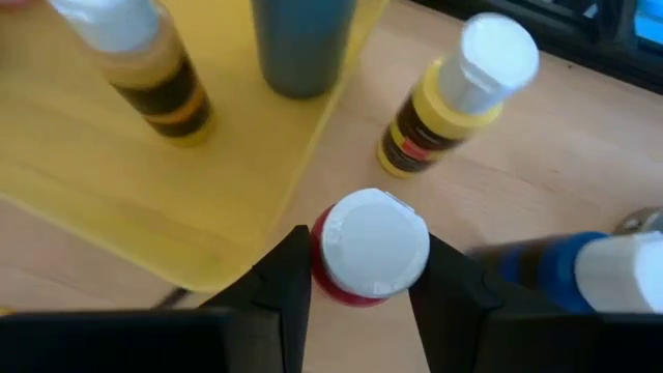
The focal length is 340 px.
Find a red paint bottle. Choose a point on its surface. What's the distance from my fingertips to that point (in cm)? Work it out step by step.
Where the fingertips would meet: at (362, 241), depth ≈ 10.9 cm
Red paint bottle: at (369, 249), depth ≈ 8.2 cm
Forward = object depth - fingertip depth = 8.2 - 10.9 = -2.7 cm
Right of the fingertips ≈ -0.1 cm
Down from the fingertips ≈ -0.3 cm
Total distance = √(forward² + right² + down²) = √((-2.7)² + (-0.1)² + (-0.3)²) = 2.7 cm
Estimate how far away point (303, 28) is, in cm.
14.4
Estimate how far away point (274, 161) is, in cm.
19.4
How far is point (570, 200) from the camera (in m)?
0.207
